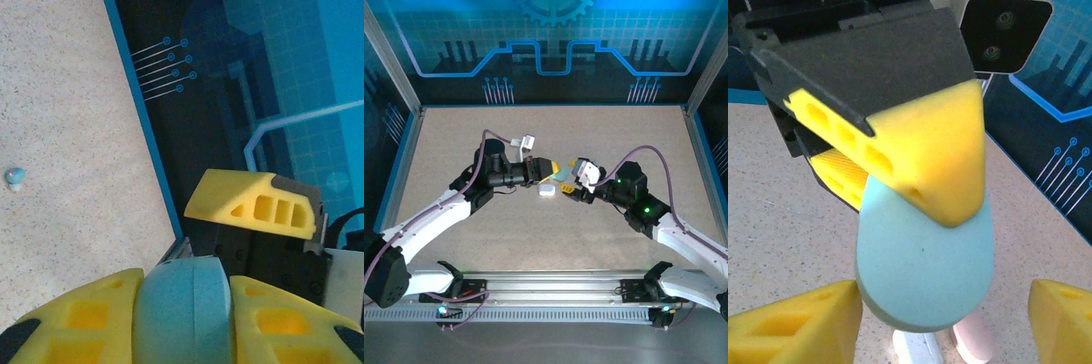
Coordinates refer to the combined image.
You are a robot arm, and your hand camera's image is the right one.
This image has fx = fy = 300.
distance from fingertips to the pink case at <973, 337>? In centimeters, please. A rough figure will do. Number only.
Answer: 28
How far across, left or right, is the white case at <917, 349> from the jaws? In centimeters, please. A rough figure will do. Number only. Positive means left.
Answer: 3
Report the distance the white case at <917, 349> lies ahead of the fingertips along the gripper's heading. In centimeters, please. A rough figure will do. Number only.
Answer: 13
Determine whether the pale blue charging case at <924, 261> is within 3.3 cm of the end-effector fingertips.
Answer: yes
